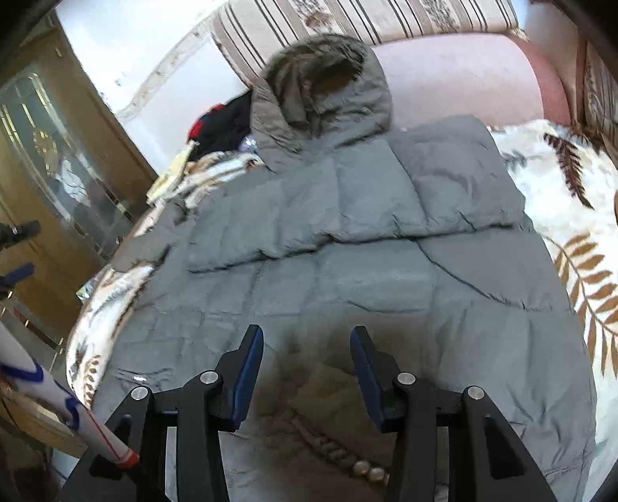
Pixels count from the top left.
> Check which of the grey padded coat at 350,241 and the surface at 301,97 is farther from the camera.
the surface at 301,97
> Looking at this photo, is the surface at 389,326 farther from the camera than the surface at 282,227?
no
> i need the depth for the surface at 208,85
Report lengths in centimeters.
74.6 centimeters
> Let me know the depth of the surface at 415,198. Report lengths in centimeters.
19.0 centimeters
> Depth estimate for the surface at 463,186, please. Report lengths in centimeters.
16.2 centimeters
